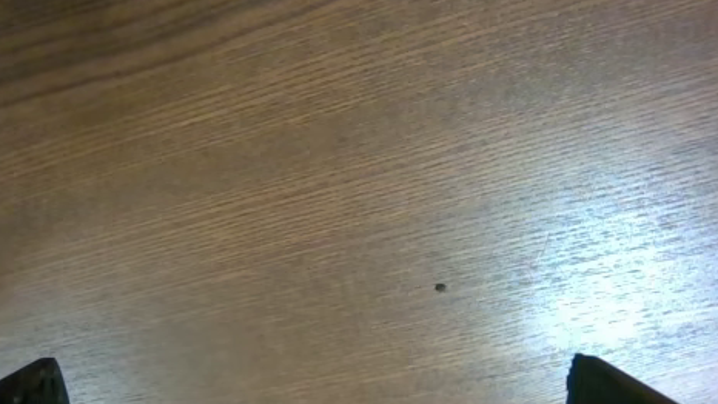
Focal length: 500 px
(1) Is distance camera to the surface at x=621, y=122 smaller than 0.1 m? Return a boolean.
Solution: False
(2) The surface at x=558, y=239 is how far from the camera? (in meters)
Solution: 0.244 m or so.
(3) From where this photo was taken, how far away is the surface at x=31, y=218? (in meters)
Solution: 0.226 m from the camera.
(4) How far from the camera would you say the surface at x=709, y=222 is? (in meters)
Solution: That's 0.246 m.
(5) If I'm looking through this camera, how far away is the surface at x=563, y=287? (in meters)
Solution: Approximately 0.252 m.
(6) Can you tell if the surface at x=635, y=153 is more than 0.4 m away from the camera? Return a boolean.
Solution: False
